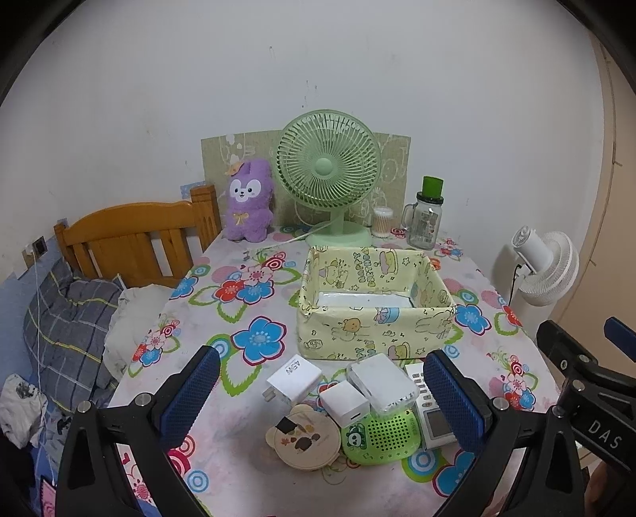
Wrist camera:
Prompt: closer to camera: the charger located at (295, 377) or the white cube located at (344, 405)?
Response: Between the white cube located at (344, 405) and the charger located at (295, 377), the nearer to the camera turns out to be the white cube.

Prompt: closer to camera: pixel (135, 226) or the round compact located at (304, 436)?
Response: Between the round compact located at (304, 436) and pixel (135, 226), the nearer to the camera turns out to be the round compact located at (304, 436).

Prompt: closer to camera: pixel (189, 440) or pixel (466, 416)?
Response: Between pixel (466, 416) and pixel (189, 440), the nearer to the camera turns out to be pixel (466, 416).

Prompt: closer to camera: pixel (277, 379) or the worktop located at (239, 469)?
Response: Between the worktop located at (239, 469) and pixel (277, 379), the nearer to the camera turns out to be the worktop located at (239, 469).

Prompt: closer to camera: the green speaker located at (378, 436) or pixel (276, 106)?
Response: Between pixel (276, 106) and the green speaker located at (378, 436), the nearer to the camera turns out to be the green speaker located at (378, 436).

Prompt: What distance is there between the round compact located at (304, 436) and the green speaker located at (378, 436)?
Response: The direct distance between the round compact located at (304, 436) and the green speaker located at (378, 436) works out to 8.2 cm.

